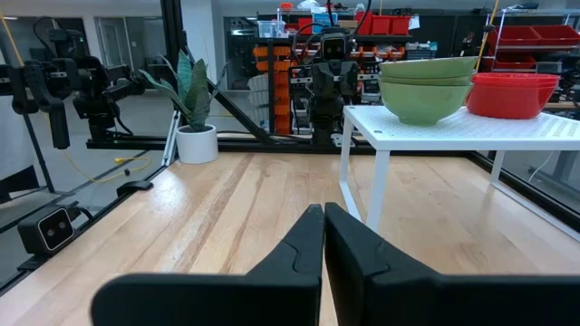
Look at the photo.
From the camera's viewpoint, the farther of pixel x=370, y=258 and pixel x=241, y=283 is pixel x=370, y=258.
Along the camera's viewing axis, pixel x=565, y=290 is 0.03 meters out.
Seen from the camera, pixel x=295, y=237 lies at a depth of 0.08 meters.
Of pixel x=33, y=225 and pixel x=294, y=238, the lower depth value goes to pixel x=294, y=238.
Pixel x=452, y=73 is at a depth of 0.40 meters.
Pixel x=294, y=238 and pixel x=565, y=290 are 0.05 meters apart.
